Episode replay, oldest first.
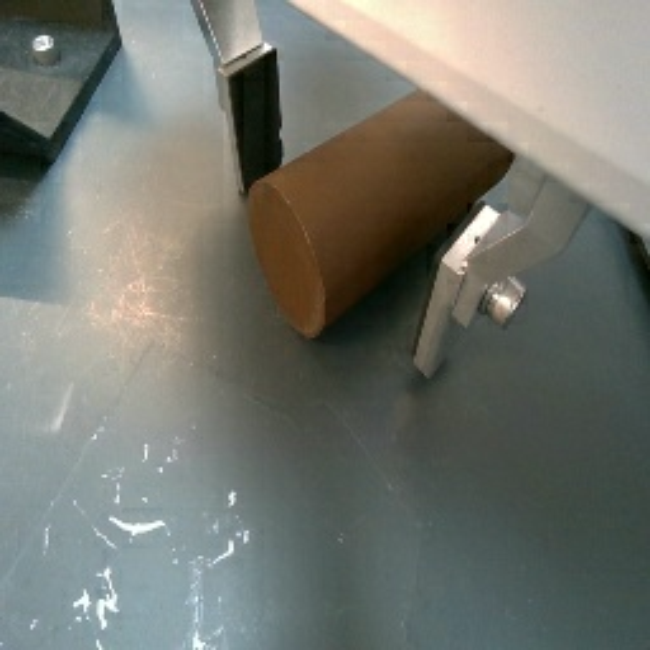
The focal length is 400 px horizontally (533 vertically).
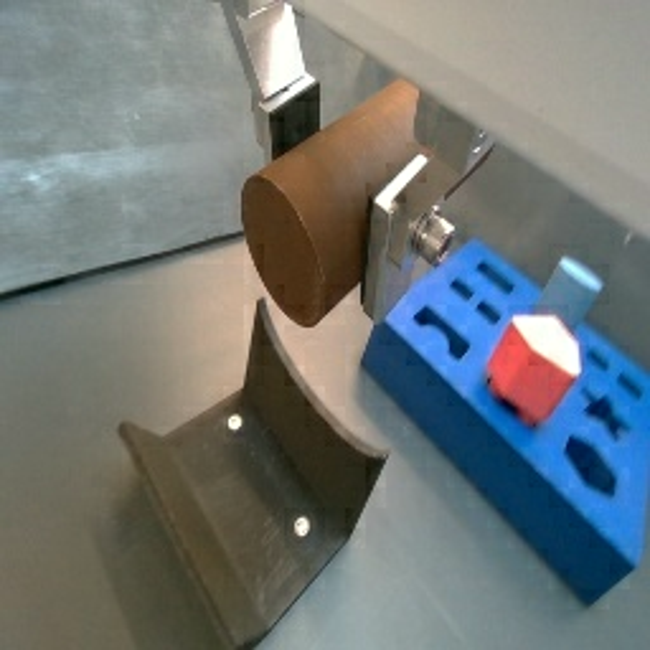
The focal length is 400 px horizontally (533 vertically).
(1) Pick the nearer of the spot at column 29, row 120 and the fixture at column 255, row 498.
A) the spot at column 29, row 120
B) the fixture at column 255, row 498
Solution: B) the fixture at column 255, row 498
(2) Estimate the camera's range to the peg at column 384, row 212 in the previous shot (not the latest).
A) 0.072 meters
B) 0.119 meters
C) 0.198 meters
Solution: B) 0.119 meters
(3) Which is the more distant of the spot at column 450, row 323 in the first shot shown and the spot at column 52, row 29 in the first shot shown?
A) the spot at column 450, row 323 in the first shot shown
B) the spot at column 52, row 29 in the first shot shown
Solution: B) the spot at column 52, row 29 in the first shot shown
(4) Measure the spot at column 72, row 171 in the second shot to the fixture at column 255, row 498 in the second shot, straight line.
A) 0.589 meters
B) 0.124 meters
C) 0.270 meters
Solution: C) 0.270 meters
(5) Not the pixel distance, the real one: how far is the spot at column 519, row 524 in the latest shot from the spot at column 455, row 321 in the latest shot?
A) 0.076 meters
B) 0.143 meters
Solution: B) 0.143 meters
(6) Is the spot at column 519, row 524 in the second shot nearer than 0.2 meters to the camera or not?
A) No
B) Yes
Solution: A) No
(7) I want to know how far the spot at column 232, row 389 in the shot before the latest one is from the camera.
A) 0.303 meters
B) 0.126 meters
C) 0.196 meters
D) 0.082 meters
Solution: B) 0.126 meters
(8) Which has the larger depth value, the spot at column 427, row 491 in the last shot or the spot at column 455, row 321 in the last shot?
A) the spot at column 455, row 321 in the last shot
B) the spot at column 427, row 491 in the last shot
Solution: A) the spot at column 455, row 321 in the last shot
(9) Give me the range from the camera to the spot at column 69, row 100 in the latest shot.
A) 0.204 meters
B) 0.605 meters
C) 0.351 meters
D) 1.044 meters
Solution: C) 0.351 meters
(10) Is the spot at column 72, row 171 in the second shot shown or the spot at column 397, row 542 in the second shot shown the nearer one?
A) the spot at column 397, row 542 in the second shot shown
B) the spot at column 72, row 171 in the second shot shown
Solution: A) the spot at column 397, row 542 in the second shot shown
